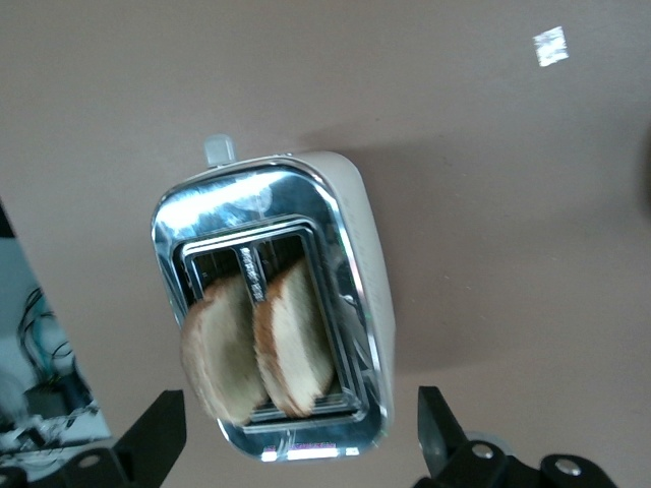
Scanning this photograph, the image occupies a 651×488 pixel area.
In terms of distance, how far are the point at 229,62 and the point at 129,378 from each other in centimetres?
44.8

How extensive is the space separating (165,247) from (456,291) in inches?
12.44

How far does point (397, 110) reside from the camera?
1.346ft

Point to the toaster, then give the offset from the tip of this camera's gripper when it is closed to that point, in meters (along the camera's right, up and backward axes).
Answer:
(356, 255), offset (0.030, 0.057, -0.114)

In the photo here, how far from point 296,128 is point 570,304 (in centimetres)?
36.0

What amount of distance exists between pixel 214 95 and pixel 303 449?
370mm

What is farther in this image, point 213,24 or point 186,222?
point 213,24

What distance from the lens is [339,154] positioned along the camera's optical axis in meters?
0.431

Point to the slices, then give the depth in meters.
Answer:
(260,351), 0.256 meters

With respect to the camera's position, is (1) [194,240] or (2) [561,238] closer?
(1) [194,240]

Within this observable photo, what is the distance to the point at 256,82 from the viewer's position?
1.397ft

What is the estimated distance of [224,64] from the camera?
42.6 centimetres

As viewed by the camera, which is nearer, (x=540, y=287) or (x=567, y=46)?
(x=567, y=46)

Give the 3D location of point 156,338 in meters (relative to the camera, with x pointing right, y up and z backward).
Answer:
(-0.235, -0.122, -0.534)

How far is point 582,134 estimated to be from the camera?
0.388 m

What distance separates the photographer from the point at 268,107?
1.413ft

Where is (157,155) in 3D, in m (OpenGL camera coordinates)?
(-0.204, 0.111, -0.465)

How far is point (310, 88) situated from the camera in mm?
418

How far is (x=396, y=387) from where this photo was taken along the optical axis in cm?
49.8
